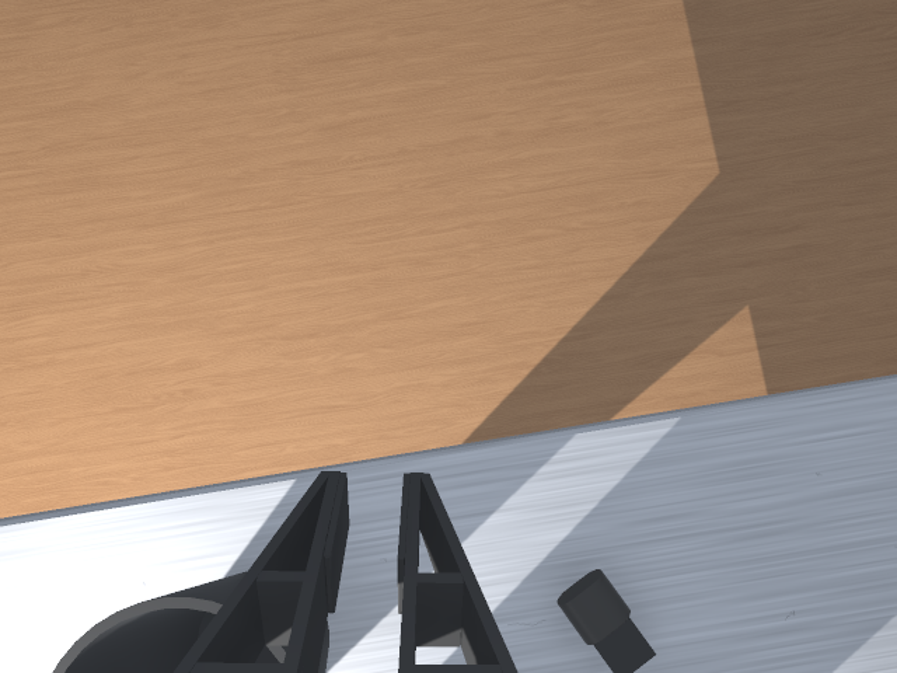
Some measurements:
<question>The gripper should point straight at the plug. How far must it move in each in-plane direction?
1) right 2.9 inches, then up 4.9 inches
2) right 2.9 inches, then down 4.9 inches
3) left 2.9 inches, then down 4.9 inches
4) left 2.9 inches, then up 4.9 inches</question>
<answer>2)</answer>
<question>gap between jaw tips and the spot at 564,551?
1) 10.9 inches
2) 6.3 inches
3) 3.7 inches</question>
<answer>2)</answer>
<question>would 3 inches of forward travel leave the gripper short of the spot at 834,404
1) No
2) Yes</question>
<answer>2)</answer>
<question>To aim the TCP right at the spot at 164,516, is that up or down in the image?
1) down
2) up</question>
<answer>1)</answer>
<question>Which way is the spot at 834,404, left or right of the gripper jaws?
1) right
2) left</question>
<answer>1)</answer>
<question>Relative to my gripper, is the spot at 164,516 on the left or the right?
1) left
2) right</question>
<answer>1)</answer>
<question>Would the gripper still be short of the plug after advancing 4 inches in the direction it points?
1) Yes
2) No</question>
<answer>2)</answer>
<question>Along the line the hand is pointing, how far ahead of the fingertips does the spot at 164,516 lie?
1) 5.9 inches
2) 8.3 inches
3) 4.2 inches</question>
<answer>3)</answer>
